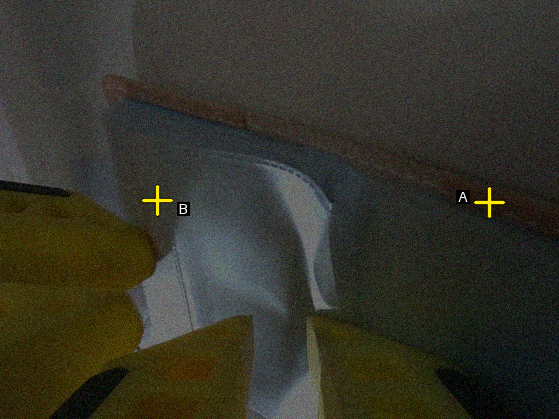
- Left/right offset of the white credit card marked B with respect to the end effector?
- 38 mm left, more or less.
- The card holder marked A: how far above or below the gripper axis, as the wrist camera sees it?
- Nudge it 50 mm up.
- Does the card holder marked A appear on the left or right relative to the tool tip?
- Hmm, right.
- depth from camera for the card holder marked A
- The card holder marked A sits about 51 mm away.
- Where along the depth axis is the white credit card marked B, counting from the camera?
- Estimated at 103 mm.
